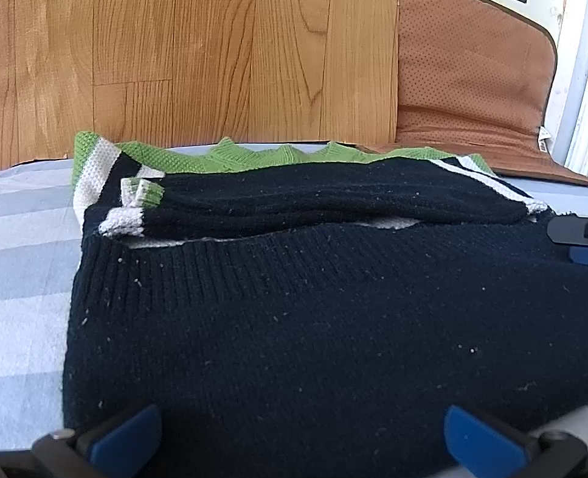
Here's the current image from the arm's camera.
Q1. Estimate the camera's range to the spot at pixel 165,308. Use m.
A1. 0.176 meters.

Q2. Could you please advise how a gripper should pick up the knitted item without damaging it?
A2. Pinch a thick fold of the fabric gently and lift slowly so the knit doesn't snag or stretch.

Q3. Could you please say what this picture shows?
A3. It shows a close view of a dark knitted garment with green and white edging, resting on a striped cloth in front of a wood-grain panel.

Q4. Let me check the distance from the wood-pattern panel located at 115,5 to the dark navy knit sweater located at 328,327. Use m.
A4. 0.408 meters.

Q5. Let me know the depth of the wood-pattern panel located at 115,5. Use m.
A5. 0.398 meters.

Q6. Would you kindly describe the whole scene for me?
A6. A dark knitted garment with green and white trim lies folded on a pale striped cloth, with blue-padded gripper fingers showing at the edges of the view. Behind it are a wood-grain panel and a reddish-brown padded surface with a dotted texture.

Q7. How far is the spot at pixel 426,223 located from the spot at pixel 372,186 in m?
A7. 0.047 meters.

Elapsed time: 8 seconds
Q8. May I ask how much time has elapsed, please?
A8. The elapsed time is 8 seconds.

